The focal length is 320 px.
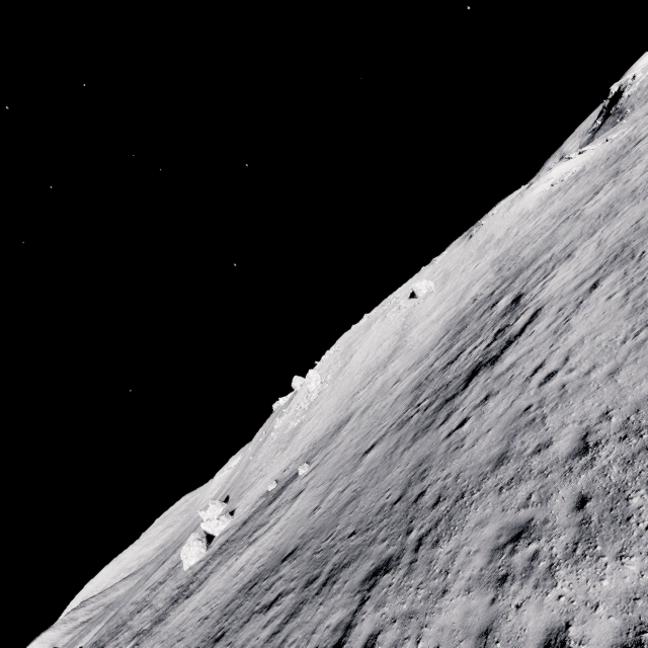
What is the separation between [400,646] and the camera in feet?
20.5

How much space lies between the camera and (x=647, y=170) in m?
20.9

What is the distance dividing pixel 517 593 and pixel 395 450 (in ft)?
32.8

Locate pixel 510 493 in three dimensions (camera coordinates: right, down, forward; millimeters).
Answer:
(4191, 3805, 7270)

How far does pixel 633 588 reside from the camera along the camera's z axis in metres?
4.23

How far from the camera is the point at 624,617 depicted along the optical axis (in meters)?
4.07

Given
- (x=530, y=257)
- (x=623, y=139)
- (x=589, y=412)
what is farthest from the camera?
(x=623, y=139)

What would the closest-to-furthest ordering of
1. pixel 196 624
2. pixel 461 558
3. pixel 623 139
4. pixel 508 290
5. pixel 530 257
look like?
pixel 461 558 < pixel 196 624 < pixel 508 290 < pixel 530 257 < pixel 623 139

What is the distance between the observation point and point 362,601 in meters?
8.16

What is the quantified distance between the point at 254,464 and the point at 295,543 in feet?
136

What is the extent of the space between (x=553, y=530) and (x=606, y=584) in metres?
1.29

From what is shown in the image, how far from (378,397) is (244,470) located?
44.9 meters

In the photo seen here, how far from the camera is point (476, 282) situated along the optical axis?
3494 centimetres

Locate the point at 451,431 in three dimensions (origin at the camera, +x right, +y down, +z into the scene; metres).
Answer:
(4.77, 4.05, 12.16)

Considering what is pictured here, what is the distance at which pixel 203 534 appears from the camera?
43.5m

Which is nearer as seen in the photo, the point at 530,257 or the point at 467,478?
the point at 467,478

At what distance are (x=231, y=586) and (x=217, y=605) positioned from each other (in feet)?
3.36

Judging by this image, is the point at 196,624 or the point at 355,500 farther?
the point at 196,624

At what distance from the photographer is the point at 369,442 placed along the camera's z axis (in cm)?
1973

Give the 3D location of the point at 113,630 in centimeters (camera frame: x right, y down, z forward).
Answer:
(-2227, 3247, 3434)

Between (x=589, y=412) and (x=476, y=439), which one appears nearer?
(x=589, y=412)

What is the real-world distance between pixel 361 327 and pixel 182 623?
160 feet

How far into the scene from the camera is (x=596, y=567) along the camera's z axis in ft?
15.6
